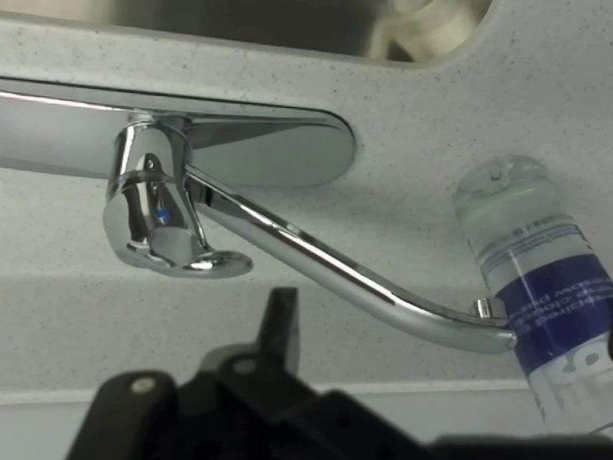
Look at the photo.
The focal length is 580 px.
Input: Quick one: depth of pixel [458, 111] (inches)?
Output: Pixel [458, 111] sits about 15.1 inches away.
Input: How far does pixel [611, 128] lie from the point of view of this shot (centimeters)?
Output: Roughly 40.9 centimeters from the viewpoint.
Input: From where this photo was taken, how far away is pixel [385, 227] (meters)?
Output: 0.455 meters, roughly.
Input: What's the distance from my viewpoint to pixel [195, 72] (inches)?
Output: Its depth is about 13.6 inches.
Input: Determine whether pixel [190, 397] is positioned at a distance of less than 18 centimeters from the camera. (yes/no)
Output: Yes
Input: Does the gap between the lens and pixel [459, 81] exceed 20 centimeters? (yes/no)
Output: Yes
